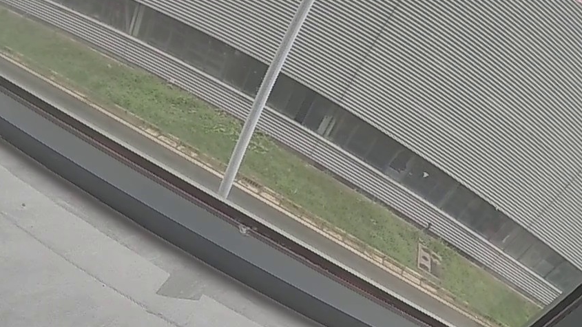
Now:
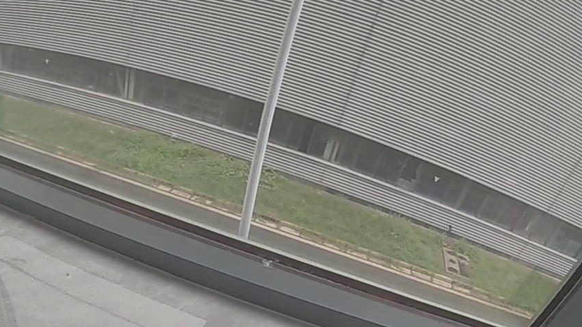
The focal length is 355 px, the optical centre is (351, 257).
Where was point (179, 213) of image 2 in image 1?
[157, 157]
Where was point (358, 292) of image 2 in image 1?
[336, 278]
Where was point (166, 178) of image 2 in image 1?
[149, 117]
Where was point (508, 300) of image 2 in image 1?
[480, 311]
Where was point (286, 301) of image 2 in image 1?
[257, 275]
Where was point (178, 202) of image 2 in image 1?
[158, 145]
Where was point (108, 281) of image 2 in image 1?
[66, 219]
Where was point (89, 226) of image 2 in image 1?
[56, 155]
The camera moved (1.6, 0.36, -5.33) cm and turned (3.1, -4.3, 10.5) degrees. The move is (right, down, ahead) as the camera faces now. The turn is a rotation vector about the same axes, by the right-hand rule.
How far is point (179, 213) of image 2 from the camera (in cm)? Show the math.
Same point in image 1: (157, 157)
Lens distortion: too large to triangulate
Depth ≈ 62.5 cm
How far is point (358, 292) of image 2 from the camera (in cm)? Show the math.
Same point in image 1: (336, 278)
Lens distortion: small
With the camera's turn undone = (336, 278) rotated by (-3.1, 4.3, -10.5) degrees = (368, 297)
Disparity in x = 368 - 358 = 10 px
Pixels from centre = 368 - 351 = 17 px
Depth = (focal length · move right - pixels from centre · move ahead) / disparity = (355 · 1.6 - 17 · (-5.33)) / 10 = (568 - (-90.61)) / 10 = 658.61 / 10 = 65.9 cm
